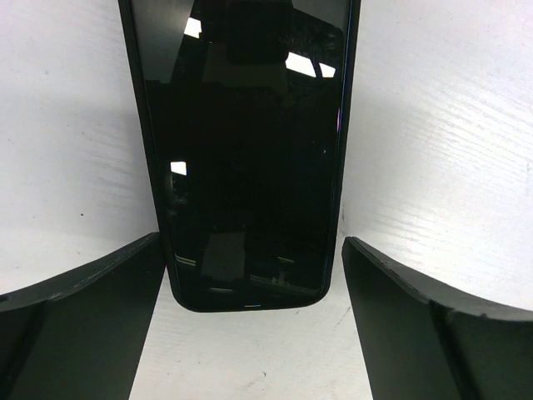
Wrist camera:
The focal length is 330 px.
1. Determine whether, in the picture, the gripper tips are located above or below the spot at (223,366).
Above.
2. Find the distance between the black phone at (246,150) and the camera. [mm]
124 millimetres.
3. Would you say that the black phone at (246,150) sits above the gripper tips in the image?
Yes.
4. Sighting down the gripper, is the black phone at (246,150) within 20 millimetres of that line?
No.
